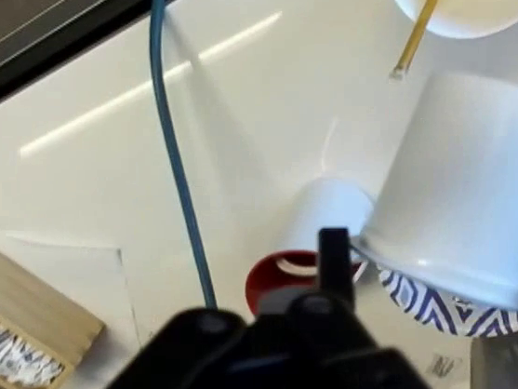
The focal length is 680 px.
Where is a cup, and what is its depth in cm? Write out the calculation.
Pixel: (457, 232)
Edges: (437, 289), (508, 83)
Apparent span = sqrt((508 - 437)^2 + (289 - 83)^2) = 218 px
Actual span: about 5.1 cm
Distance from the camera = focal length * actual span / apparent span = 680 * 5.1 / 218 = 15.9 cm
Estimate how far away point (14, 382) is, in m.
0.632
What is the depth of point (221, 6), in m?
0.489
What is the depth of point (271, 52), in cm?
49.9
